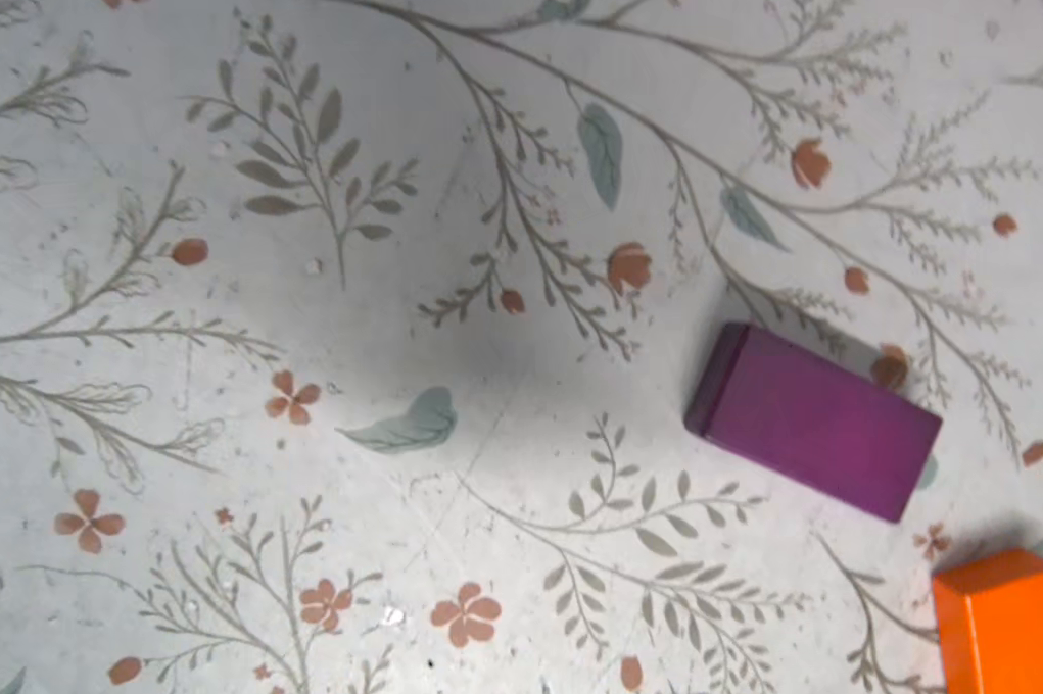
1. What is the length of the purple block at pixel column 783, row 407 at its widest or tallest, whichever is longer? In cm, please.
My estimate is 6.1 cm.
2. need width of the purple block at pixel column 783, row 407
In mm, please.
Just about 28 mm.
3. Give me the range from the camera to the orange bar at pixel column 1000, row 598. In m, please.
Approximately 0.184 m.
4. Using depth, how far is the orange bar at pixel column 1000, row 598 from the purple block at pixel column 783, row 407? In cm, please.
About 8.2 cm apart.
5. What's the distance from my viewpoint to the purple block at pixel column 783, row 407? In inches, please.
About 6.6 in from the camera.
